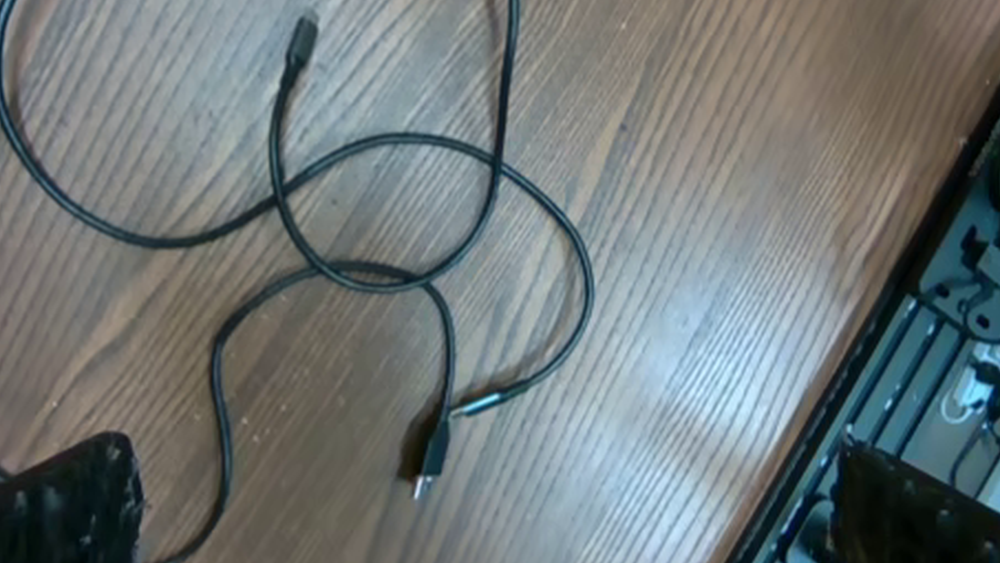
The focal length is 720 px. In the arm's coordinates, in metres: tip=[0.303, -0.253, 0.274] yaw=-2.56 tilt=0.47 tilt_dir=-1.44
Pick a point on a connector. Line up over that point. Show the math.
Connector: at (438, 442)
Spot straight below the gripper: (376, 266)
Gap right in the image ≈ 0.031 m
Gap up in the image ≈ -0.091 m
Image right, in the arm's axes = (cos(yaw), sin(yaw)) = (cos(-2.56), sin(-2.56)) = (-0.836, -0.549)
Image up, in the arm's axes = (-sin(yaw), cos(yaw)) = (0.549, -0.836)
Move = gap right * image right + gap up * image up = 0.031 * (-0.836, -0.549) + (-0.091) * (0.549, -0.836) = (-0.076, 0.059) m
New position = tip + move = (0.303, -0.253) + (-0.076, 0.059) = (0.227, -0.194) m
Distance to move = sqrt((-0.076)^2 + 0.059^2) = 0.096 m
Lined up to begin with (within 0.02 m)? 0.096 >= 0.02, so no
